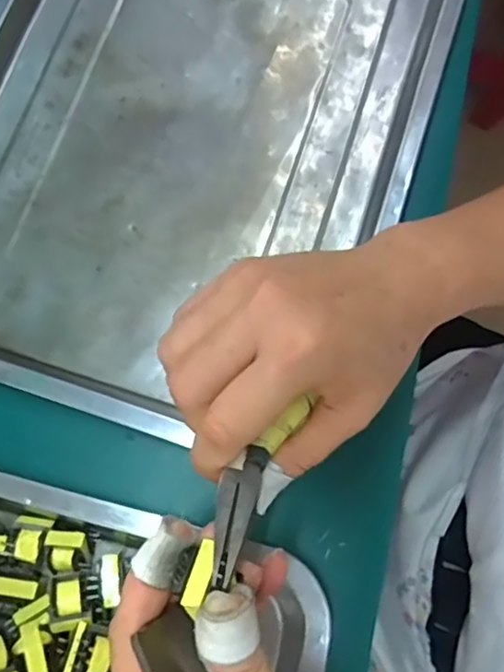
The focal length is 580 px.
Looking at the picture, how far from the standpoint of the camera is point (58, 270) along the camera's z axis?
0.351 meters

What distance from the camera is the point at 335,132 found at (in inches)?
14.78

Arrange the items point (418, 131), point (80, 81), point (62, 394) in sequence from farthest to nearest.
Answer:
point (80, 81) → point (418, 131) → point (62, 394)

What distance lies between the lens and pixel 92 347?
1.106 feet

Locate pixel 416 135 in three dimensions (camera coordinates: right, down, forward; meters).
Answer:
(0.096, -0.118, 0.350)

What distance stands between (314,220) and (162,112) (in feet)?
0.414

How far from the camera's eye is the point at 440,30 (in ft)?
1.209

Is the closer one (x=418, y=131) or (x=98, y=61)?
(x=418, y=131)

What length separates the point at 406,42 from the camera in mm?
387

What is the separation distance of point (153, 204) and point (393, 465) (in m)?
0.211

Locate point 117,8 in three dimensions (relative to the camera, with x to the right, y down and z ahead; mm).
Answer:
(-95, -229, 401)

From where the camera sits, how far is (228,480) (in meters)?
0.217

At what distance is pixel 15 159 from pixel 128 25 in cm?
12.6

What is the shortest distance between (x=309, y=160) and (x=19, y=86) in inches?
7.72

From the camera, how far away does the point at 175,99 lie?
0.383 metres

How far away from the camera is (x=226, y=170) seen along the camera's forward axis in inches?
14.58

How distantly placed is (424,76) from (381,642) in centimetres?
36.1

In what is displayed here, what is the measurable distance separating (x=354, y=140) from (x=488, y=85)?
1191 millimetres

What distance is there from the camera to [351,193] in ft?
1.194

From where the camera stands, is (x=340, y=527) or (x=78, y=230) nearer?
(x=340, y=527)

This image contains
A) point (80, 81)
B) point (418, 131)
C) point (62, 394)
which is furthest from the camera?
point (80, 81)

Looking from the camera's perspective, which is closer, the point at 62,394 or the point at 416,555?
the point at 62,394

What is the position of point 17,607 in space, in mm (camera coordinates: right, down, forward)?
(-115, 133, 281)
